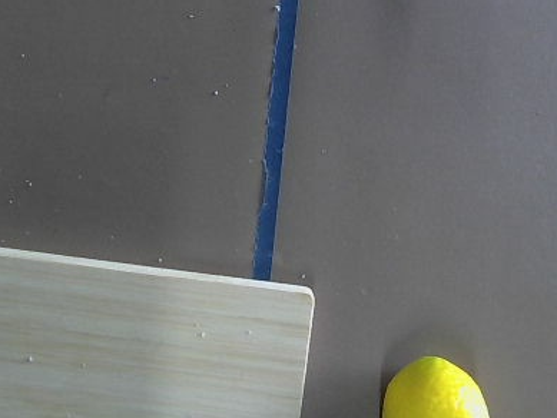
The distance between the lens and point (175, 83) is 0.36 meters.
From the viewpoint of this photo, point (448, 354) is 0.37 meters away.
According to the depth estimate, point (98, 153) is 0.36 meters from the camera.
